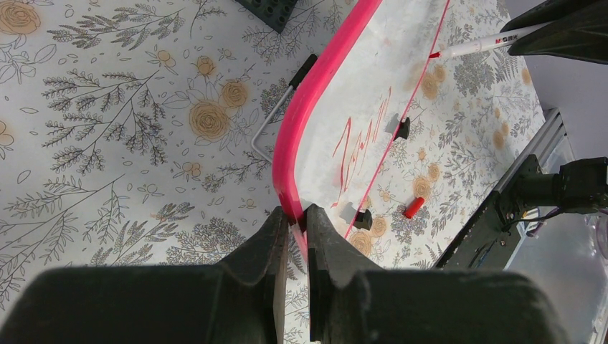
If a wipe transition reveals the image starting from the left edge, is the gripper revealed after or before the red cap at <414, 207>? Before.
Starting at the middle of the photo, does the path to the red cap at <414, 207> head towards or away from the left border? Away from.
